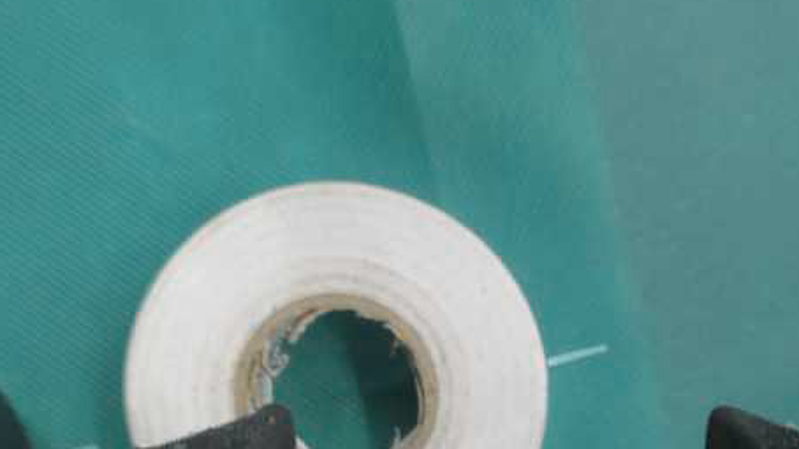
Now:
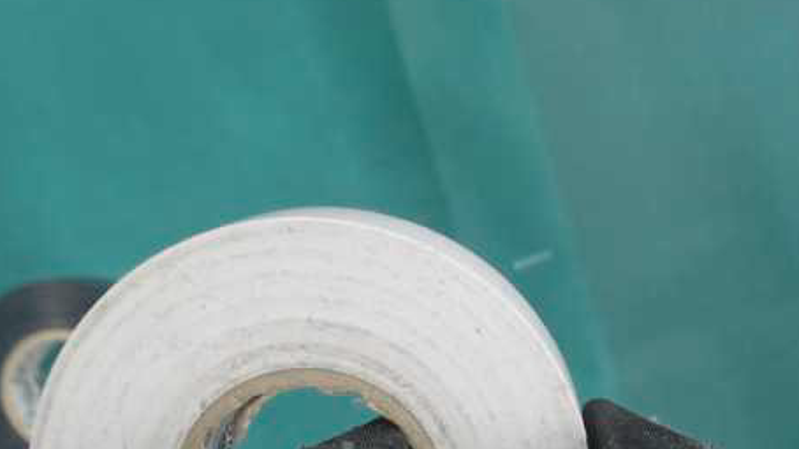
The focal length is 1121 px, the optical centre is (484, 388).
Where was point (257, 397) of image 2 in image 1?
moved
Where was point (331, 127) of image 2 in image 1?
[265, 92]
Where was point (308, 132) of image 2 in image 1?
[227, 98]
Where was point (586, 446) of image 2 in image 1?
moved
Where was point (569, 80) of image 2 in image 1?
[648, 46]
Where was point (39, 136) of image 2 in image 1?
out of view
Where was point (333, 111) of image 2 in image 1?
[269, 67]
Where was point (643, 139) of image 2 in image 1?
[756, 149]
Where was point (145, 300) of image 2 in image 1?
moved
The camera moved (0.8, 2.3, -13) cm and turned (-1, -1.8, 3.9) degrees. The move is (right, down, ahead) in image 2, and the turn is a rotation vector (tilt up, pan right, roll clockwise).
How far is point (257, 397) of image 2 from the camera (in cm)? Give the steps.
Match in image 1: it moved, so can't triangulate
Depth ≈ 14.5 cm
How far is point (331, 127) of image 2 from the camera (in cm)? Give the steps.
Match in image 1: (265, 92)
Lens distortion: small
With the camera's turn undone = (265, 92) rotated by (1, 1.8, -3.9) degrees = (280, 87)
Disparity in x = 280 - 331 = -51 px
Pixels from centre = 280 - 484 = -204 px
Depth = (focal length × move right - pixels from centre × move ahead) / disparity = (1121 × 0.8 - (-204) × (-13)) / (-51) = (896.8 - 2652) / (-51) = -1755.2 / (-51) = 34.4 cm
